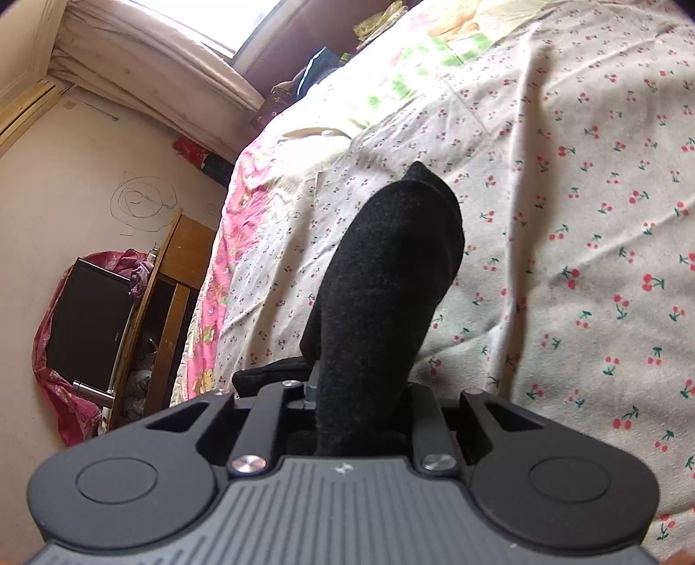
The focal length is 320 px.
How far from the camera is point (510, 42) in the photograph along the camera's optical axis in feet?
1.043

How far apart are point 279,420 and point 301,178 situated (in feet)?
2.007

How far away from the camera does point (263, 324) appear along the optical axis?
48.3 cm

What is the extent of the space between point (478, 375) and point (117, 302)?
1684 mm

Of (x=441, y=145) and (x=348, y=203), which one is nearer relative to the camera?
(x=441, y=145)

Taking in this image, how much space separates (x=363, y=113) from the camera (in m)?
0.563

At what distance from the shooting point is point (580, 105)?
20.9cm

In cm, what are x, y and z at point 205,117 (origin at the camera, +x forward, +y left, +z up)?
(188.2, 96.0, 121.4)

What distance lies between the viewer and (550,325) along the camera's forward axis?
0.193 metres

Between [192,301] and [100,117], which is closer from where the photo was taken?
[192,301]

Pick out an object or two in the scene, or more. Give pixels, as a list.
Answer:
- pants [382,278]

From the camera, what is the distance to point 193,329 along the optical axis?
87.7 centimetres

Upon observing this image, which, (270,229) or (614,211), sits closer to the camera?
(614,211)

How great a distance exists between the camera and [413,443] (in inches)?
2.55

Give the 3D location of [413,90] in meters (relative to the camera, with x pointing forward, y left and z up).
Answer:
(0.461, -0.119, 0.338)

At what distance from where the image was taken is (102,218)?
154.9 cm

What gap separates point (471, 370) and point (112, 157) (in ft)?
8.028

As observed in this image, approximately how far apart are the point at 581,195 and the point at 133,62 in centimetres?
259.1
